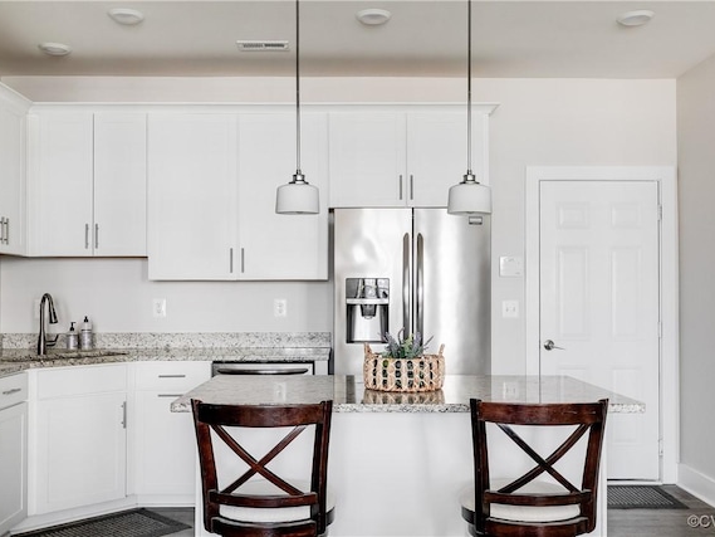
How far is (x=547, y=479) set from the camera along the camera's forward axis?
2608 millimetres

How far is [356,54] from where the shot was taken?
4117 millimetres

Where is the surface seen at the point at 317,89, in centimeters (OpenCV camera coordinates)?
(-27, -118, 459)

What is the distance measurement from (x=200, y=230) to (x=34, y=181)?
1.03m

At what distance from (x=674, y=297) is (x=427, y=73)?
217cm

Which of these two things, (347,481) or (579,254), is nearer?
(347,481)

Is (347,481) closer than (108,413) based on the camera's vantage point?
Yes

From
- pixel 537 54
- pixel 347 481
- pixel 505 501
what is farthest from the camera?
pixel 537 54

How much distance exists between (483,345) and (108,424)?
2129mm

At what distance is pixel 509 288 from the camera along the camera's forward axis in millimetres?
4557

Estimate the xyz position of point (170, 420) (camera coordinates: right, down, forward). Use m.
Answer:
(-1.06, 0.86, 3.96)

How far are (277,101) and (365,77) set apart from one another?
0.60m

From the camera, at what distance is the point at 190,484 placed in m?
3.97

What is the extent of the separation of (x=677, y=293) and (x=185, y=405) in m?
3.47

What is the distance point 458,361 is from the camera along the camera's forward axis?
391cm

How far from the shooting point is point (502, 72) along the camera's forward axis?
175 inches

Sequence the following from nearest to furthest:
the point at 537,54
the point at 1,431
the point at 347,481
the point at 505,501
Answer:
the point at 505,501
the point at 347,481
the point at 1,431
the point at 537,54

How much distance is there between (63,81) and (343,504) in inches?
136

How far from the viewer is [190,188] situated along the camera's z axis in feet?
14.0

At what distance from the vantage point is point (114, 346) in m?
4.52

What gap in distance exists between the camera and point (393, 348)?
8.70 ft

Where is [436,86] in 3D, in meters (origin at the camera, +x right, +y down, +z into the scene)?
(0.53, -1.21, 4.61)

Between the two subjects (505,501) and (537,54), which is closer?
(505,501)
